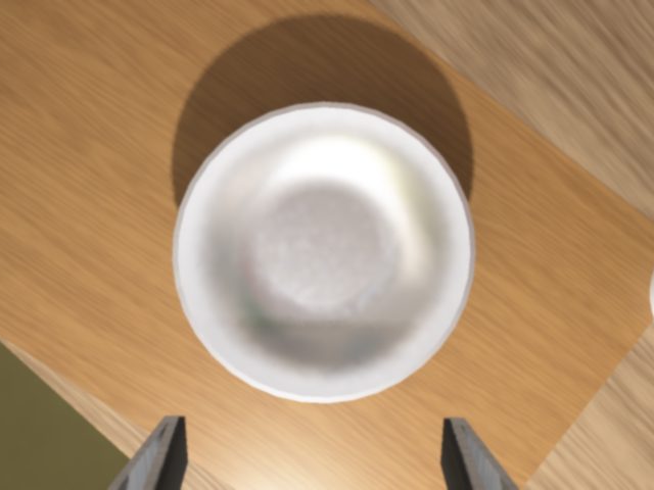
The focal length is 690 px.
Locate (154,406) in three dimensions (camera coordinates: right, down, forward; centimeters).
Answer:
(-10.4, 9.8, 41.0)

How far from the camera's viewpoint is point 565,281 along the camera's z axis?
16.63 inches

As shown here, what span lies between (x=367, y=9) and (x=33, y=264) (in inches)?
9.54

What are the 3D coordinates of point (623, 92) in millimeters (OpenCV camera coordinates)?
(175, -90, 411)

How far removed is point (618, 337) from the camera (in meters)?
0.430

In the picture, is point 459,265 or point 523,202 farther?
point 523,202

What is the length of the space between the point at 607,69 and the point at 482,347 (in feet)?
0.590

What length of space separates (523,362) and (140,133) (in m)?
0.268

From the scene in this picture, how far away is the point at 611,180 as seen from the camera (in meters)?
0.417

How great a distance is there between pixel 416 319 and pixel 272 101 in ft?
0.492

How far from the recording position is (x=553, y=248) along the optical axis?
16.50 inches

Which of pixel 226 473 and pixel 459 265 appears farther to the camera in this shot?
pixel 226 473

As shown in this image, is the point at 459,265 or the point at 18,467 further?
the point at 18,467

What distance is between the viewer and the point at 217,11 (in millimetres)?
385

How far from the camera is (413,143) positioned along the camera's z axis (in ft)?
1.215

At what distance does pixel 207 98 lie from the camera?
39.0cm

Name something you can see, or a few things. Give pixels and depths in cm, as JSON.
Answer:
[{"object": "bowl", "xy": [324, 252], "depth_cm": 40.3}]

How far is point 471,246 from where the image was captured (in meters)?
0.376
